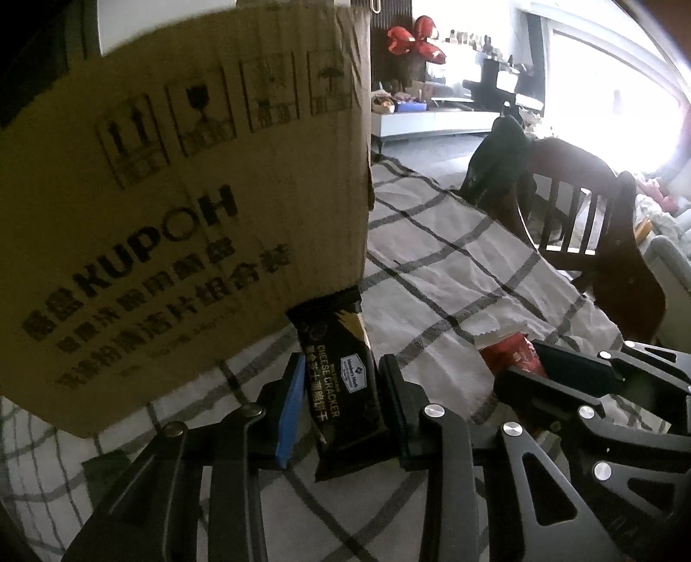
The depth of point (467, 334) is 14cm.
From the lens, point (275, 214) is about 9cm away.
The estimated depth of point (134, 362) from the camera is 9cm.
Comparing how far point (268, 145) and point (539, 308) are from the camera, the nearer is point (268, 145).
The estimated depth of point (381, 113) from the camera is 168cm.
